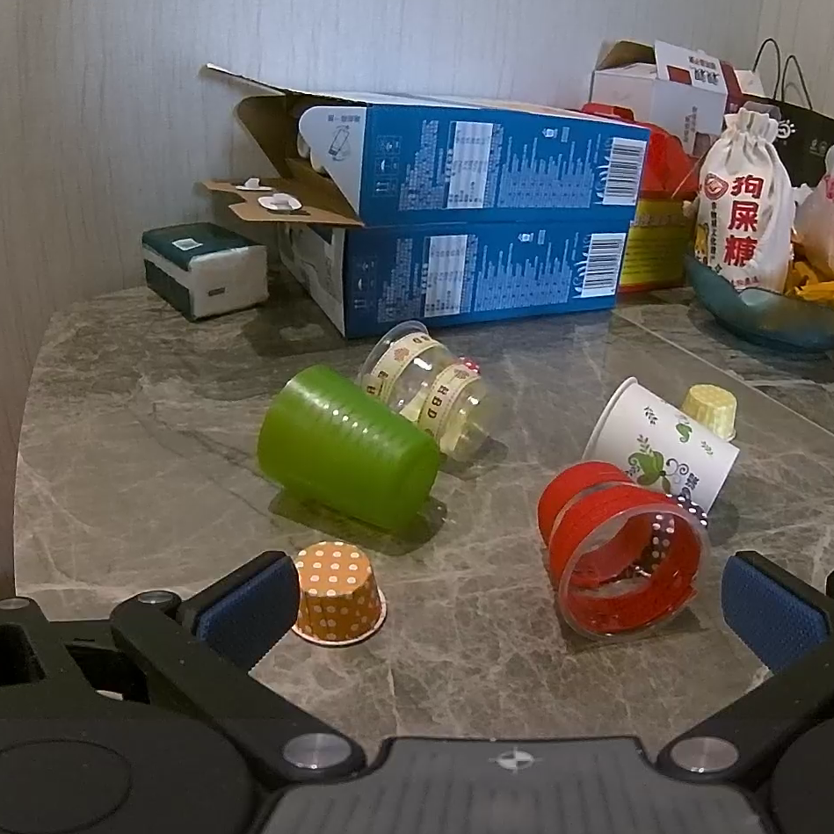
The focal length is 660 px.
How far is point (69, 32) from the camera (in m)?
0.482
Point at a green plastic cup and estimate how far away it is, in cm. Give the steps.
Location: (330, 444)
Edge pixels: (271, 405), (424, 500)
Span in pixels = √((424 - 271)² + (500 - 405)²) = 180 px
Real span ≈ 9.8 cm
Depth = focal length · real span / span in pixels = 660 · 9.8 / 180 = 35.9 cm
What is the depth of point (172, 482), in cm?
36.9
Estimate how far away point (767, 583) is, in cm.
11.9
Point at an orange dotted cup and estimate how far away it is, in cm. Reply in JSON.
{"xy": [340, 598], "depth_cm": 27.5}
